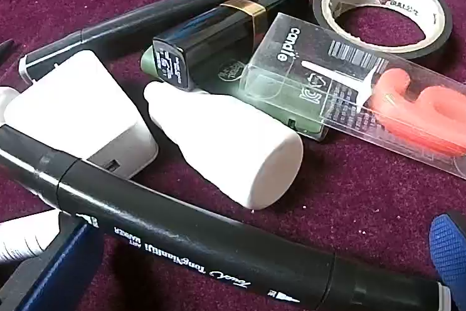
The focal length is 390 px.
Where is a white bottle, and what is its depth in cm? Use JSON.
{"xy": [235, 144], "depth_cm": 10.9}
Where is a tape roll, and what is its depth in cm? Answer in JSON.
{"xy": [382, 12], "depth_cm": 17.3}
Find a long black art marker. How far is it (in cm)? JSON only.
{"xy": [222, 245], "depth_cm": 9.0}
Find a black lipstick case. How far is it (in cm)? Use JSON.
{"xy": [222, 34], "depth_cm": 13.2}
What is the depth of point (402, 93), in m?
0.123
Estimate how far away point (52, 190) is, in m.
0.094
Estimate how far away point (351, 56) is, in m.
0.131
